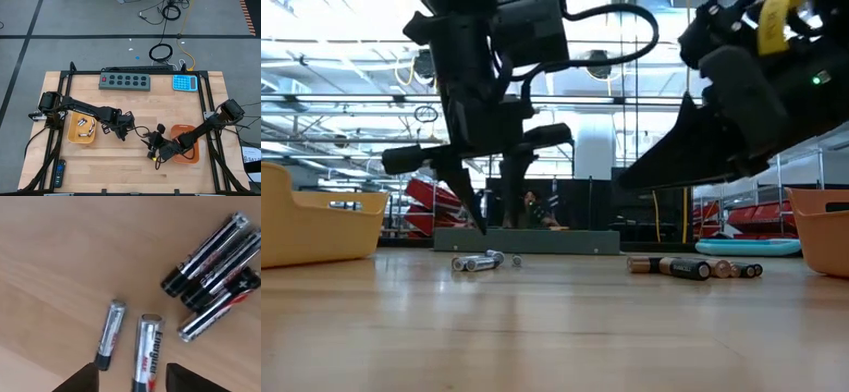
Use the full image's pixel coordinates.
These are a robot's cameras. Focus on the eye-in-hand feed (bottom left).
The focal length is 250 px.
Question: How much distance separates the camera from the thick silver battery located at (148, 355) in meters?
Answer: Maybe 0.128 metres.

